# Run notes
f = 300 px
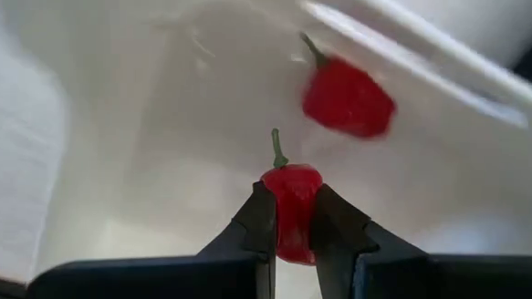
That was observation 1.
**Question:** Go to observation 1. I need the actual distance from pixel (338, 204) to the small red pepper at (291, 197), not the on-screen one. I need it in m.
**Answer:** From pixel (338, 204) to the small red pepper at (291, 197) it is 0.015 m.

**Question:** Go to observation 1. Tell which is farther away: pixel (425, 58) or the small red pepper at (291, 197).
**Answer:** Between pixel (425, 58) and the small red pepper at (291, 197), the more distant from the lens is pixel (425, 58).

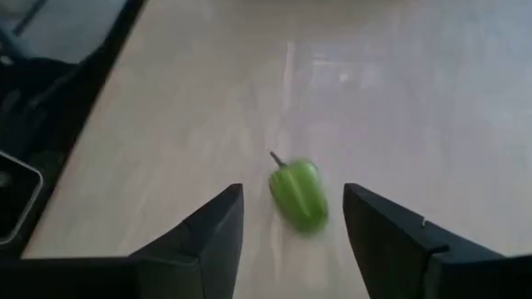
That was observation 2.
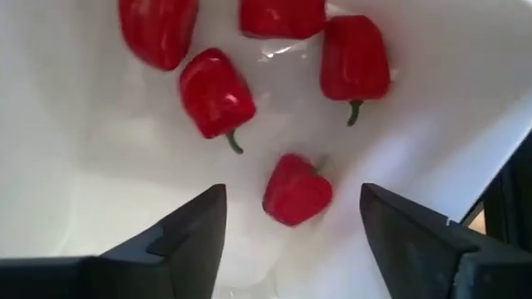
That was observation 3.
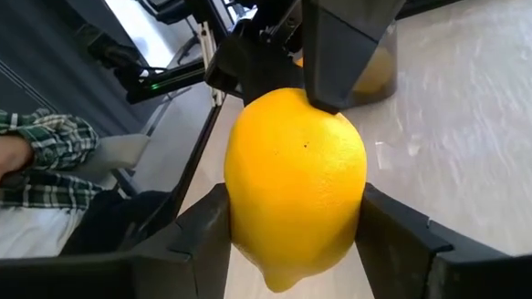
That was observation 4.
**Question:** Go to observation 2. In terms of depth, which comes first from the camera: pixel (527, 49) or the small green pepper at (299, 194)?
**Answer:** Comparing pixel (527, 49) and the small green pepper at (299, 194), the smaller distance from the camera belongs to the small green pepper at (299, 194).

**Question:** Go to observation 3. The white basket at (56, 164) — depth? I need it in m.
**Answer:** Seen from the camera, the white basket at (56, 164) lies at a depth of 0.151 m.

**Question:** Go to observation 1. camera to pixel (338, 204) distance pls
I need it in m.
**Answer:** The camera is separated from pixel (338, 204) by 0.085 m.

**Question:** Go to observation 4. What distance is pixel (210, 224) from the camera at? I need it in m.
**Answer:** Relative to the camera, pixel (210, 224) sits at a depth of 0.073 m.

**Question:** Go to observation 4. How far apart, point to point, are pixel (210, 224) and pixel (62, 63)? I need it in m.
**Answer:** A string stretched from pixel (210, 224) to pixel (62, 63) would measure 1.896 m.

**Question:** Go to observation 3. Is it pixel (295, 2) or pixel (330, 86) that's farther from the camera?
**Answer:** Ranking pixel (295, 2) and pixel (330, 86) by depth, the farther comes out as pixel (330, 86).

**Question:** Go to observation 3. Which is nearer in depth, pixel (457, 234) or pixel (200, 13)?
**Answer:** Between pixel (457, 234) and pixel (200, 13), the lens is nearest to pixel (457, 234).

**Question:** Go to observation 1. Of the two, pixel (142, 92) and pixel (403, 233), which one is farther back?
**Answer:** Measured from the camera, the farther of pixel (142, 92) and pixel (403, 233) is pixel (403, 233).

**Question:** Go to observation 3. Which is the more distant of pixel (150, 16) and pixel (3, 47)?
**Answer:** Of pixel (150, 16) and pixel (3, 47), the more remote from the camera is pixel (3, 47).

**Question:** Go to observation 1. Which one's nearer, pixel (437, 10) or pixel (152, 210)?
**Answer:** Of pixel (437, 10) and pixel (152, 210), the lower depth value goes to pixel (437, 10).

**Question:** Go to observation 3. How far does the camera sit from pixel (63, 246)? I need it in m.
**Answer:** Seen from the camera, pixel (63, 246) lies at a depth of 0.172 m.

